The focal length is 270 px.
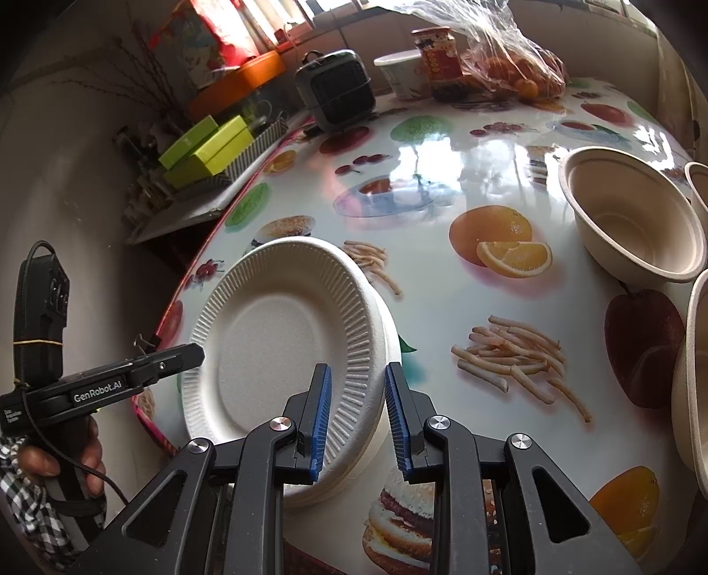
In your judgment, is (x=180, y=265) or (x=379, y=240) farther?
(x=180, y=265)

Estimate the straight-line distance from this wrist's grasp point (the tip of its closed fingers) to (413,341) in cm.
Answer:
5.1

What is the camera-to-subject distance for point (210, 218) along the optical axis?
47.1cm

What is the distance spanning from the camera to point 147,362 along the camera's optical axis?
13.9 cm

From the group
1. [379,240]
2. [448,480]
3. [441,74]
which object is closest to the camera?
[448,480]

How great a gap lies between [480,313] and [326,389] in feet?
0.351

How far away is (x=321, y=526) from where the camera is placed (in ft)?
0.390

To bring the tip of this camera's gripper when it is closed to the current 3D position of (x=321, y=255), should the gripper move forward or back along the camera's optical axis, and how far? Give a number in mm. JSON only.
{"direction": "forward", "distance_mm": 31}

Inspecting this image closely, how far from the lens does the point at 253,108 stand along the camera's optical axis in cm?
54.0

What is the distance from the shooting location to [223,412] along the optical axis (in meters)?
0.175

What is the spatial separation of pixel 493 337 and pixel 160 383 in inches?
13.06

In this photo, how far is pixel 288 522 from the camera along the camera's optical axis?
126 millimetres

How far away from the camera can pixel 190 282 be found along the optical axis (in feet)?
1.068

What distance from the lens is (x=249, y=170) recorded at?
50.4 centimetres

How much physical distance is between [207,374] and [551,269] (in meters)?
0.263

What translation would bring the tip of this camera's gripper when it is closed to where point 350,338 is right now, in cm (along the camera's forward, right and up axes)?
(1.2, -0.2, 1.7)

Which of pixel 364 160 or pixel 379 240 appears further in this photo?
pixel 364 160

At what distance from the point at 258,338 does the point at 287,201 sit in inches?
8.14

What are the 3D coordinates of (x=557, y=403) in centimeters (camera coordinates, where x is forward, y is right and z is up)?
(10.8, 10.9, -5.5)

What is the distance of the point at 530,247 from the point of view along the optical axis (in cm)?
16.0

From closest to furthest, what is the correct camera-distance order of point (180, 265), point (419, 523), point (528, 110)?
point (419, 523)
point (528, 110)
point (180, 265)

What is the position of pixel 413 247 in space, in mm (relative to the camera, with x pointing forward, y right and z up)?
(202, 46, 41)

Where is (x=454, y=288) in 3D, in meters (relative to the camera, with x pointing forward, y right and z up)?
(0.171, 0.066, 0.008)

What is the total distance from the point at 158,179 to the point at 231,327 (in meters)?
0.776

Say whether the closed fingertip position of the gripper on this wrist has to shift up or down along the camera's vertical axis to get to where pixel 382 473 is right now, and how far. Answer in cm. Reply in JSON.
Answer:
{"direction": "down", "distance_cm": 5.8}

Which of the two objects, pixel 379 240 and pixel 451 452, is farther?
pixel 379 240

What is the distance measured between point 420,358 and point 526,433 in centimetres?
7.7
